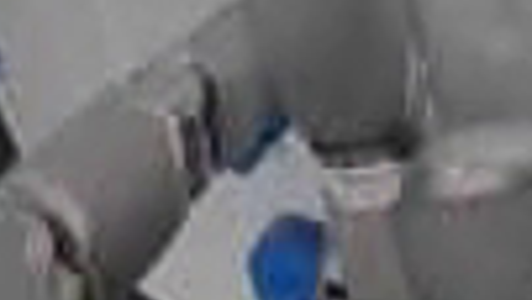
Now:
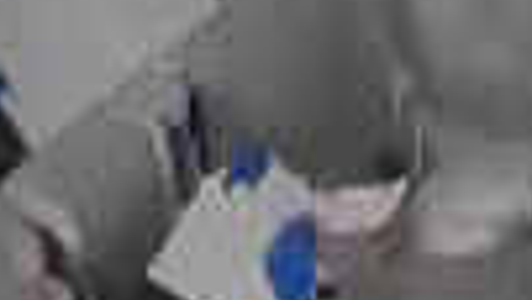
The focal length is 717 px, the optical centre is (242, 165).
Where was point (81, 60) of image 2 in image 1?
[77, 36]
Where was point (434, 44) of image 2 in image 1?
[444, 24]
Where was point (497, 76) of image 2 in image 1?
[507, 59]
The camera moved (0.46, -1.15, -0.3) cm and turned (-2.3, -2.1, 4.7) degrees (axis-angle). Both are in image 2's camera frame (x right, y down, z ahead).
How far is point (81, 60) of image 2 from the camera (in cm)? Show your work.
Same point in image 1: (77, 36)
Lens distortion: too large to triangulate
Depth ~ 24.5 cm
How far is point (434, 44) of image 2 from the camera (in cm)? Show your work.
Same point in image 1: (444, 24)
Lens distortion: too large to triangulate
Depth ~ 13.2 cm
